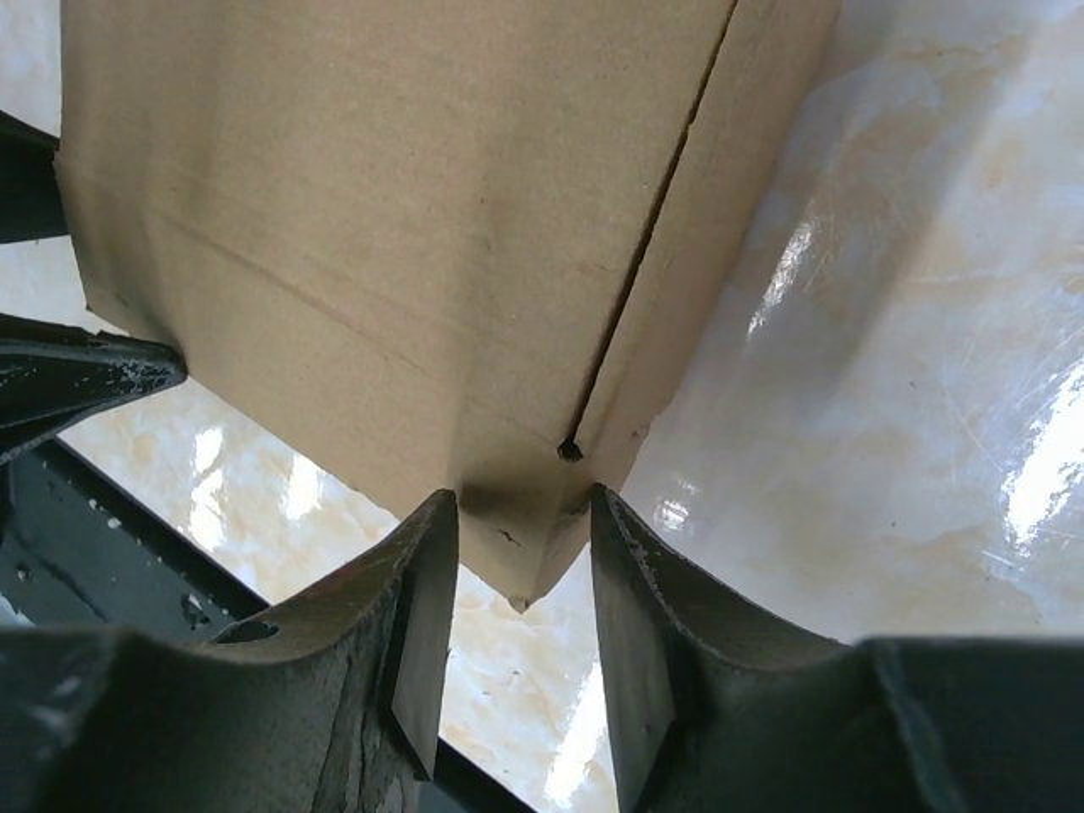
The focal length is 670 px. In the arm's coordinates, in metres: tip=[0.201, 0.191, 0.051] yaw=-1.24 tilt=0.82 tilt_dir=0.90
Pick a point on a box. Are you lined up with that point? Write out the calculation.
Box: pixel (434, 232)
Spot straight below the gripper: (525, 502)
Gap right in the image ≈ -0.012 m
Gap up in the image ≈ 0.058 m
Image right, in the arm's axes = (cos(yaw), sin(yaw)) = (cos(-1.24), sin(-1.24)) = (0.325, -0.946)
Image up, in the arm's axes = (-sin(yaw), cos(yaw)) = (0.946, 0.325)
Move = gap right · image right + gap up · image up = -0.012 · (0.325, -0.946) + 0.058 · (0.946, 0.325) = (0.051, 0.030) m
Goal = tip + move = (0.201, 0.191) + (0.051, 0.030) = (0.252, 0.221) m
Length of the move = √(0.051² + 0.030²) = 0.059 m
Lined up (within 0.02 m)? 0.059 ≥ 0.02, so no
